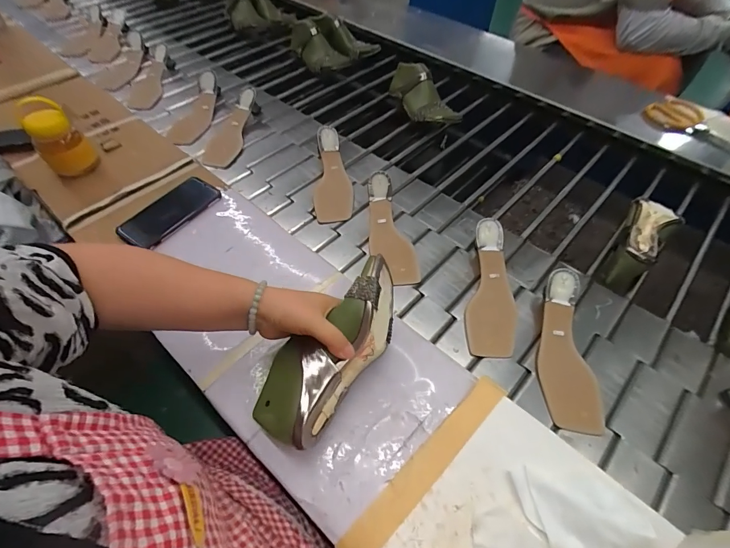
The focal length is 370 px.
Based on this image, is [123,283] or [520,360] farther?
[520,360]

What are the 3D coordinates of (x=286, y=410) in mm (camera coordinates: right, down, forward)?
(-84, 147, 403)

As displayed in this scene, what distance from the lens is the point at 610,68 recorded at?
41.92 inches

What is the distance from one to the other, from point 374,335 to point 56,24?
1.41m

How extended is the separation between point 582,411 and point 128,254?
58.5 cm

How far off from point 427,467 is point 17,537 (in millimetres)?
343

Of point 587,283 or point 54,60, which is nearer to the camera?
point 587,283

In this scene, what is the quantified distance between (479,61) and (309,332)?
1.33 meters

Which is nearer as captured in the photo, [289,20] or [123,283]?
[123,283]

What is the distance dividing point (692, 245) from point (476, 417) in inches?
25.03

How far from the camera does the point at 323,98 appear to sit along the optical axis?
108.6 cm

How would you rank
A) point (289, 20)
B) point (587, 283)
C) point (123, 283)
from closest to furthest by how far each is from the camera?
1. point (123, 283)
2. point (587, 283)
3. point (289, 20)

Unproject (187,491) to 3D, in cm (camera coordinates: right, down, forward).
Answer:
(-11.9, 14.5, 25.0)

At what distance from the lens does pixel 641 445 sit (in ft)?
1.59

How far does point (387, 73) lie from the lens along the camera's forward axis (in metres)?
1.05

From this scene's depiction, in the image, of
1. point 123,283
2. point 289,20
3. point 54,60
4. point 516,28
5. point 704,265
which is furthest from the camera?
point 516,28

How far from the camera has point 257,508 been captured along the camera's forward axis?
1.378 ft

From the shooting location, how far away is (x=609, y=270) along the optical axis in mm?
647

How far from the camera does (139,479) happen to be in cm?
23.4

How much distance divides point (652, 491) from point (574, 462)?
13.1 cm

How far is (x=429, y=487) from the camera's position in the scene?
403 millimetres

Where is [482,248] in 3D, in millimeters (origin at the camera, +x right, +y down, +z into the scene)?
(197, -43, 630)

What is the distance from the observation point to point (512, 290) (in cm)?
60.3
